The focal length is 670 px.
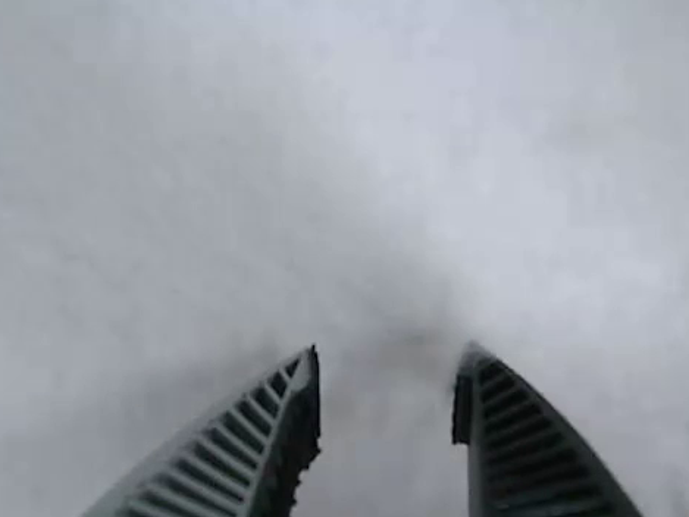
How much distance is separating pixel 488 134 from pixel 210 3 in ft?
0.15

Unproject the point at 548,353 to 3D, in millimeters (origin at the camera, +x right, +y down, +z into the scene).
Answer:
(34, 16, 112)

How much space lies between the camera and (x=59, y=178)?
0.10 metres

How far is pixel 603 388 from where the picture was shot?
11.4 cm

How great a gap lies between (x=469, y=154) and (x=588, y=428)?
0.05 meters

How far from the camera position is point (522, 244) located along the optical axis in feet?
0.35

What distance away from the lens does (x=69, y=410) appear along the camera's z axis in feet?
0.37

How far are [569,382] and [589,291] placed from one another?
0.02 meters

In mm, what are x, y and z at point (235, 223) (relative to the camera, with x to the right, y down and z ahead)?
(-17, -6, 106)

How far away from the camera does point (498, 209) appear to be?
106mm

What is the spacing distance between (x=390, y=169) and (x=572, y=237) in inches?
1.23

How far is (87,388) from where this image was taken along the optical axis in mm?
113

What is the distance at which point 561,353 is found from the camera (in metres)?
0.11

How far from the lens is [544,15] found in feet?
0.33

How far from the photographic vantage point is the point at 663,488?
0.12m

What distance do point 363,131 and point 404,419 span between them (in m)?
0.05

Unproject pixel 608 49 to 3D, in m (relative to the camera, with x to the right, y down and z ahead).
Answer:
(0.040, -0.032, 0.101)
